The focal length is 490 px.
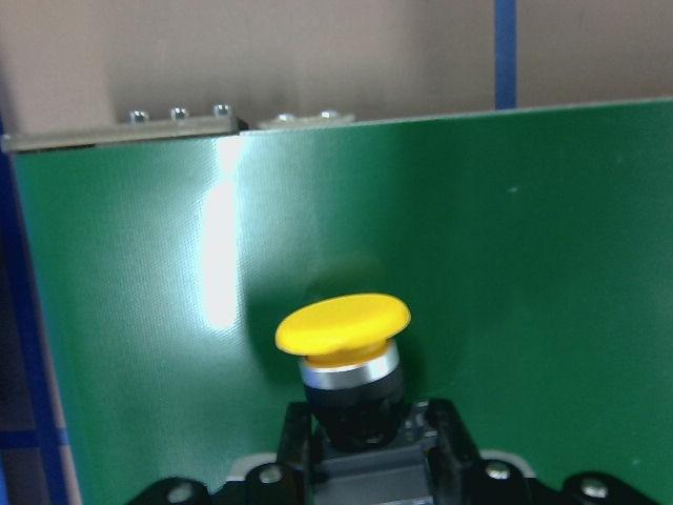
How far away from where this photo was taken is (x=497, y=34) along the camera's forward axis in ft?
0.728

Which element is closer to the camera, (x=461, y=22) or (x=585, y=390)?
(x=585, y=390)

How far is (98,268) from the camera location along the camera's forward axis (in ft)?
0.546

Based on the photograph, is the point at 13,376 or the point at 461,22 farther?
the point at 13,376

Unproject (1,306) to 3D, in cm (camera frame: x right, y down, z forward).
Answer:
(-16.8, 2.6, 24.2)

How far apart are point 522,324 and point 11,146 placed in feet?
0.597

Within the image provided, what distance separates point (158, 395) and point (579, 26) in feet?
0.780

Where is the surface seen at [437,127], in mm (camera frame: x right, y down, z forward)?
(32, -42, 160)

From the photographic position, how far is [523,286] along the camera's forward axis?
17.0 centimetres

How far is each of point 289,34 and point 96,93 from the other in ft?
0.305

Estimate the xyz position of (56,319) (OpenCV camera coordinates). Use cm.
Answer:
(-9.8, 2.3, 16.9)

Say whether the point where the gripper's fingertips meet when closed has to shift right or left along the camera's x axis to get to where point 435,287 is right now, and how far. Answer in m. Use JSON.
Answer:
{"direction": "right", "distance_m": 0.021}

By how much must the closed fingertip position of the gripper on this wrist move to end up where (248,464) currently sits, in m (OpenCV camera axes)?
(-0.045, 0.018, 0.014)

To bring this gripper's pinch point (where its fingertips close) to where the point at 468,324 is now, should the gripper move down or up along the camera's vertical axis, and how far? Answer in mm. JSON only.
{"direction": "up", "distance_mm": 33}

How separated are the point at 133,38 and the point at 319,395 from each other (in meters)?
0.182

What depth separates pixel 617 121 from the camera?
0.528 ft

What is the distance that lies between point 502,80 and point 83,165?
0.179 meters

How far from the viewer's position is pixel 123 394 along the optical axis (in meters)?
0.174

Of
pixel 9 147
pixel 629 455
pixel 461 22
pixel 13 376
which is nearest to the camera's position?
pixel 9 147

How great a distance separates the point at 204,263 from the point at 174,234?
0.014 meters

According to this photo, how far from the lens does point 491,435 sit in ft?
0.586

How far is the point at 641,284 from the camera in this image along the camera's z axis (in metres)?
0.171

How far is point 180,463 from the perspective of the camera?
7.05 inches

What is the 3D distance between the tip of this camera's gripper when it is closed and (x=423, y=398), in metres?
0.025

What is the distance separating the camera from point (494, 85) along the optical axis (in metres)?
0.226

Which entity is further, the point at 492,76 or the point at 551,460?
the point at 492,76

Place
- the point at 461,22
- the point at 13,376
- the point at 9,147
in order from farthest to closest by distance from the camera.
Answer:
the point at 13,376 > the point at 461,22 > the point at 9,147
